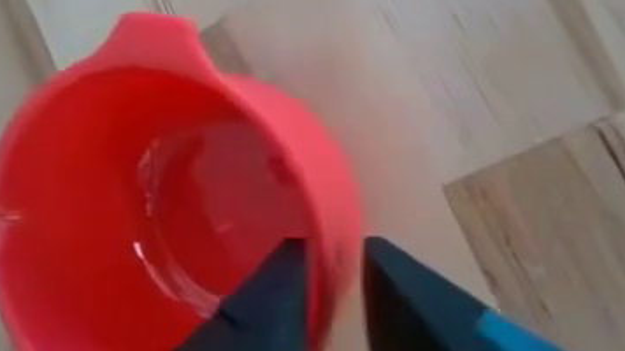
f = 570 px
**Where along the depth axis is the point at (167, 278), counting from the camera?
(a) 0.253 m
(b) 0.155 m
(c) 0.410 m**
b

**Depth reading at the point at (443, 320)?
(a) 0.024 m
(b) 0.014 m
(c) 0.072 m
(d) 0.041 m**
c

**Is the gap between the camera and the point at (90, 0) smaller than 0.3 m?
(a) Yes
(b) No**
a

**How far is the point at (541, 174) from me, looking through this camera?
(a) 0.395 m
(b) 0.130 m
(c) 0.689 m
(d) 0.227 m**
b

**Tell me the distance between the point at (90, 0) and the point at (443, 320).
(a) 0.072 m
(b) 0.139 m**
b

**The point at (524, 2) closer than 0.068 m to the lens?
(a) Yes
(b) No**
b

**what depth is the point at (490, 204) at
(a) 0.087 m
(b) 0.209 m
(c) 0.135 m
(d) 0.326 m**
c

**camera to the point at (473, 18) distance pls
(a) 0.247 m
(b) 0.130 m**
b

